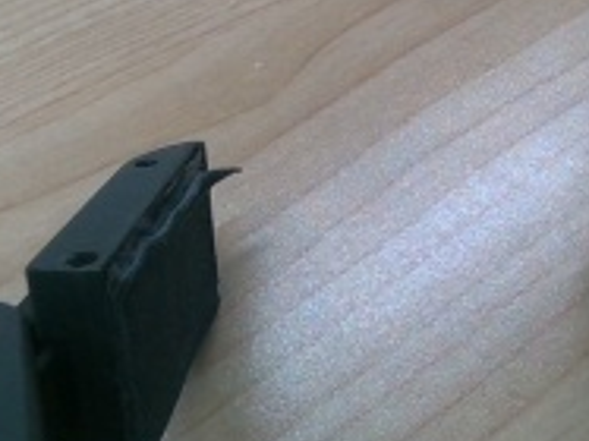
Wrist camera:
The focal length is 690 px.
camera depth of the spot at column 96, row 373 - 0.069 m.
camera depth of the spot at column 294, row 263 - 0.109 m.
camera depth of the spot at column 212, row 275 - 0.103 m.
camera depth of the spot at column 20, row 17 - 0.135 m.
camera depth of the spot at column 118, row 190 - 0.082 m.
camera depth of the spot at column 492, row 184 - 0.111 m.
